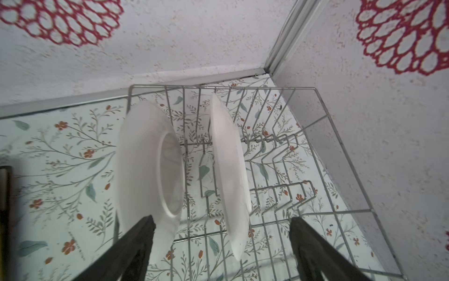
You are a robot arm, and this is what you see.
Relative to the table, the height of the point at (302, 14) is 145 mm.
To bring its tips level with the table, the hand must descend 203 mm.
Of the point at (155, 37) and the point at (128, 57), the point at (128, 57) is lower.
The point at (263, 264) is 0 mm above the table.
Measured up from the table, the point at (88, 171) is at 0 mm.
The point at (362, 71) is 147 mm above the table.
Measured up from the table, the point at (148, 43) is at 76 mm.
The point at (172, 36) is 88 mm above the table.
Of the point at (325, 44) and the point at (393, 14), the point at (393, 14) is higher.
